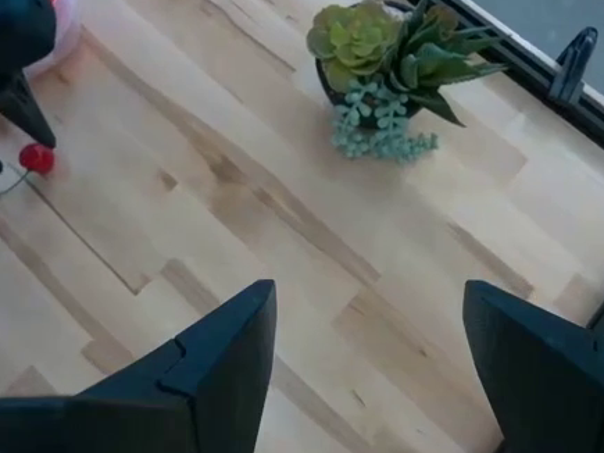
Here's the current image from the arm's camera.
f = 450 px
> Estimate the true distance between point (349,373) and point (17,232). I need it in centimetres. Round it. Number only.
29
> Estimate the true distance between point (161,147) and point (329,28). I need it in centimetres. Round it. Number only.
17
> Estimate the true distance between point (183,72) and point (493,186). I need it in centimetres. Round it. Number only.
29
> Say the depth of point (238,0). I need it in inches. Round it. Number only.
17
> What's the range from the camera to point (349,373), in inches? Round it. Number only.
14
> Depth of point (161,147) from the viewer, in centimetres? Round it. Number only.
40
